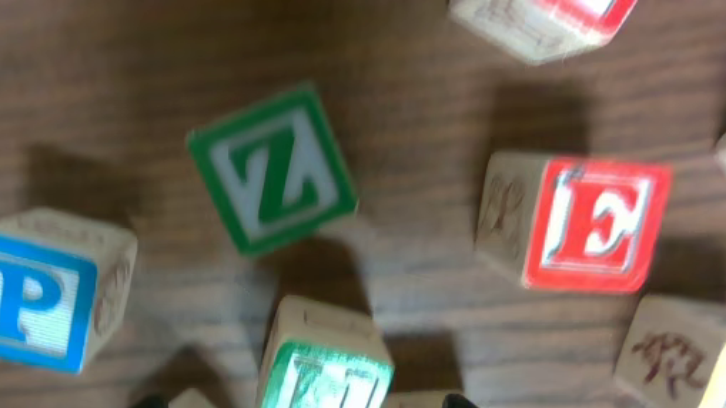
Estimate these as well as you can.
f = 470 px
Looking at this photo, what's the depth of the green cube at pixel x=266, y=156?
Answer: 3.9 in from the camera.
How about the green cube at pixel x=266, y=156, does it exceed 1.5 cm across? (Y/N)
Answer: Y
